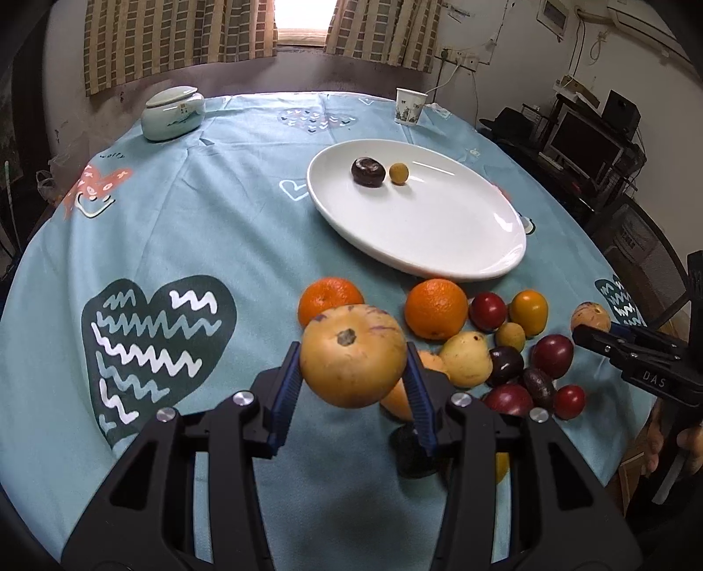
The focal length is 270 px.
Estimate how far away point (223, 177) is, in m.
0.29
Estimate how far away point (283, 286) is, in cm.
20.6
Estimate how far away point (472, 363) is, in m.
0.15
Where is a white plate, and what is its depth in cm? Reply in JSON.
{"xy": [447, 222], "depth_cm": 29.0}
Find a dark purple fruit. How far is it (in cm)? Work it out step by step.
Location: (367, 171)
Opposite edges: (351, 166), (384, 177)
Size in the image = √((384 − 351)² + (177 − 166)²) = 35 px
Real size ≈ 4.1 cm
Distance = focal length × real size ÷ size in the image = 270 × 4.1 ÷ 35 = 31.6 cm
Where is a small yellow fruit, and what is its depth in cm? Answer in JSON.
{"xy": [399, 173], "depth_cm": 31.2}
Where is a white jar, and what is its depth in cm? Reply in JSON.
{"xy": [174, 112], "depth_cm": 33.2}
